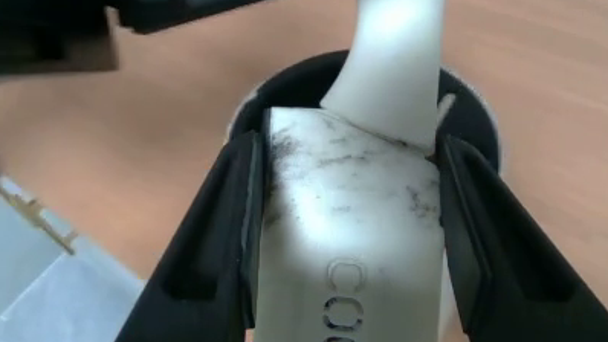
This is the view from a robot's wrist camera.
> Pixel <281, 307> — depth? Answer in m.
0.117 m
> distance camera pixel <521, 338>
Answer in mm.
74 mm
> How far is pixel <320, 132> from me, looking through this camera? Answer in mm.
122 mm
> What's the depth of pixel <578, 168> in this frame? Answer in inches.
19.5 in
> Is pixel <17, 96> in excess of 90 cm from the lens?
no
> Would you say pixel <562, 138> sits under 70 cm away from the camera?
yes
